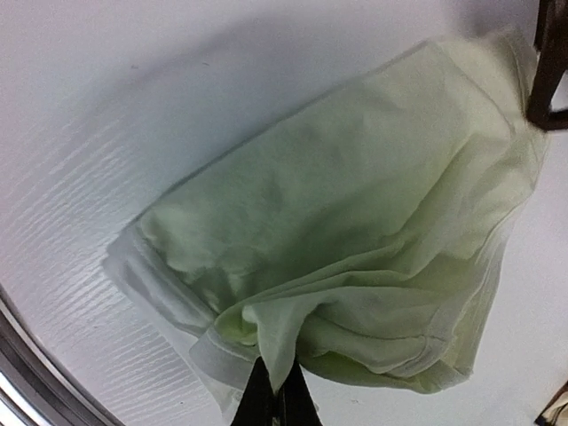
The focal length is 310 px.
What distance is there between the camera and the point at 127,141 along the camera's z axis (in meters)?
0.10

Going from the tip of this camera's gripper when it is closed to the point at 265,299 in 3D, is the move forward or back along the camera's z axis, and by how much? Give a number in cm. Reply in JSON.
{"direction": "forward", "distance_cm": 2.3}

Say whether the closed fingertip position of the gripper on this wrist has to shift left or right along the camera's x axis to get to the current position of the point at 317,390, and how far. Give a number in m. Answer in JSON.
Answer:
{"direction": "right", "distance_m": 0.021}

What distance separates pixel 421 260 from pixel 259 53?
0.358 ft

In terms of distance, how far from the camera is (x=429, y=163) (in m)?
0.12

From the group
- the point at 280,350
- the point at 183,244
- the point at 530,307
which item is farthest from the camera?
the point at 530,307

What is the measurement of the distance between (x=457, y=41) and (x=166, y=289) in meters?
0.18

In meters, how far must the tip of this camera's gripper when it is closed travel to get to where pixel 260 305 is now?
0.03

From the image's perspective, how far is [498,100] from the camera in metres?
0.12

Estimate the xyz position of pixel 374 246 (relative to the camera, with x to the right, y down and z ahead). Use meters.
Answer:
(0.041, 0.014, 0.123)

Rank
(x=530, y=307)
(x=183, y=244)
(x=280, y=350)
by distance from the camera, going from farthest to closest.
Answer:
(x=530, y=307), (x=183, y=244), (x=280, y=350)

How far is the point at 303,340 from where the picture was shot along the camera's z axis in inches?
4.70

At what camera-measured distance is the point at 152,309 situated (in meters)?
0.11

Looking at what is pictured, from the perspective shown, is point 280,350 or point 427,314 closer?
point 280,350

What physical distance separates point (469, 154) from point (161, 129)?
0.13 m

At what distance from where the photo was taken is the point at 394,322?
0.12 metres

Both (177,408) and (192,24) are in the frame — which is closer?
(192,24)

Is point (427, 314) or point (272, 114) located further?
point (427, 314)

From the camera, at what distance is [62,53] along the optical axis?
8.7cm

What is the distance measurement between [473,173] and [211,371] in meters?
0.15

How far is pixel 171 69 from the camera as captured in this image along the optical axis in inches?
3.87

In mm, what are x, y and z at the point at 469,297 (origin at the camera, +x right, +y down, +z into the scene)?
(104, 46, 139)

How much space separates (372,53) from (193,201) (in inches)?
3.72

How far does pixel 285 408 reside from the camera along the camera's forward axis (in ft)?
0.22

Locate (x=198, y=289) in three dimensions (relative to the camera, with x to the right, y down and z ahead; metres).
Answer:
(-0.031, 0.030, 0.113)

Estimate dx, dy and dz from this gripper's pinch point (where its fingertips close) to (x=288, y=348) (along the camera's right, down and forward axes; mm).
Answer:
(4, -10, -3)

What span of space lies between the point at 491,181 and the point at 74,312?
0.661 ft
